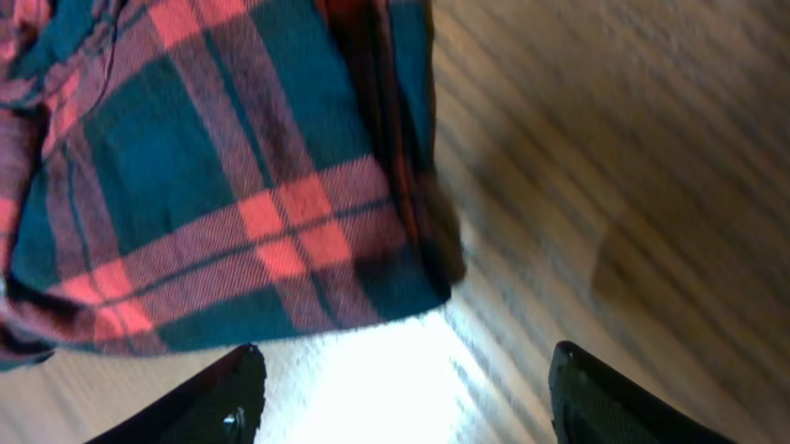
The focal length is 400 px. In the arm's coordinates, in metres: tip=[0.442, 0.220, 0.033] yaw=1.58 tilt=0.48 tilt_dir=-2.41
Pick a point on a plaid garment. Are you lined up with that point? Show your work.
Plaid garment: pixel (217, 121)
Where the gripper would land: (434, 312)
Error right in the image ≈ -0.062 m
Error up in the image ≈ 0.061 m
Image right, in the arm's axes = (cos(yaw), sin(yaw)) = (cos(1.58), sin(1.58)) = (-0.009, 1.000)
Image up, in the arm's axes = (-sin(yaw), cos(yaw)) = (-1.000, -0.009)
Move = error right × image right + error up × image up = -0.062 × (-0.009, 1.000) + 0.061 × (-1.000, -0.009) = (-0.060, -0.063) m
Target = tip + move = (0.442, 0.220) + (-0.060, -0.063) = (0.382, 0.157) m
Distance to move = √((-0.060)² + (-0.063)²) = 0.087 m
Lined up (within 0.02 m)? 0.087 ≥ 0.02, so no
